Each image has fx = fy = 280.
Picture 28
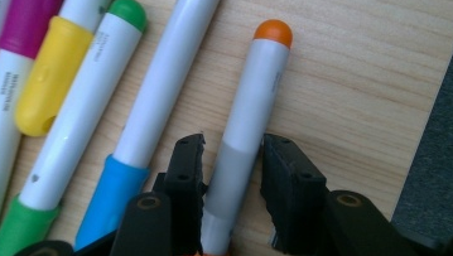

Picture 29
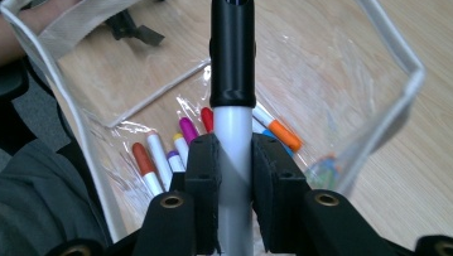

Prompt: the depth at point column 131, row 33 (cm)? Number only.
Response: 38.1

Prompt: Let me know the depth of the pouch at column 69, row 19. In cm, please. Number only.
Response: 23.2

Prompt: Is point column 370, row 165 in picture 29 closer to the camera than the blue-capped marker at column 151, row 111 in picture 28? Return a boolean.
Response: False

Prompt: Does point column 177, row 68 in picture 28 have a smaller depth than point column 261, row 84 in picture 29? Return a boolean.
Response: True

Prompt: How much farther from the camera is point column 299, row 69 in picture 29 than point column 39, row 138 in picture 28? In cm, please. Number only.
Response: 28.4

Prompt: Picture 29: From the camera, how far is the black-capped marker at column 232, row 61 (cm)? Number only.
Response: 10.1

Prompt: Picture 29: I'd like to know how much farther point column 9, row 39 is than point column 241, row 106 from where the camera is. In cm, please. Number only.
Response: 28.1

